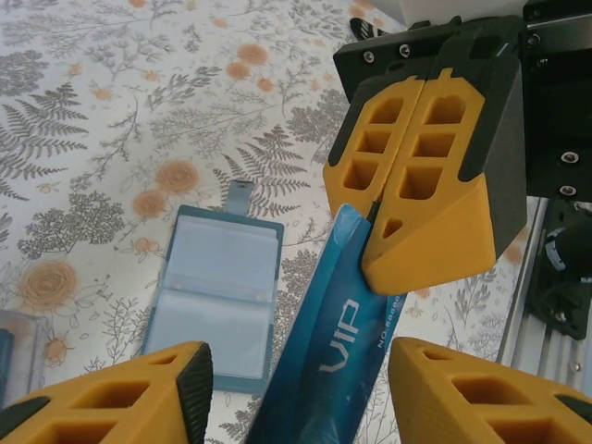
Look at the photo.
<question>Which of these is closer to the viewer: the point at (184,385) or the glossy blue card seen at (356,342)?</question>
<answer>the point at (184,385)</answer>
<question>Between the point at (366,214) and the point at (37,138), which is nearer the lens?</question>
<answer>the point at (366,214)</answer>
<question>Depth to the point at (508,91), please. No need to be exact.</question>
<answer>4 in</answer>
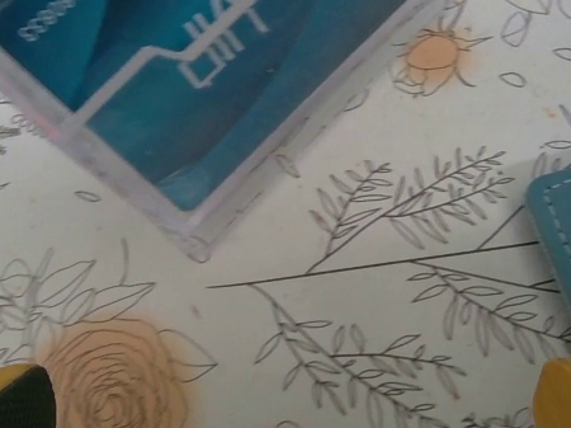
<question>Between the point at (496,264) and the point at (105,37), which is nearer the lens?</question>
<answer>the point at (105,37)</answer>
<question>Depth to the teal card seen at (223,23), please. No need to be exact.</question>
<answer>4 in</answer>
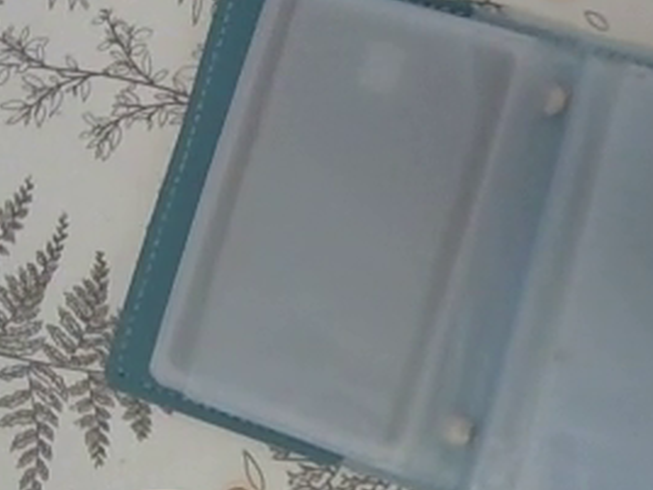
<question>Depth to the point at (137,442), please. No need to be exact.</question>
<answer>9 in</answer>
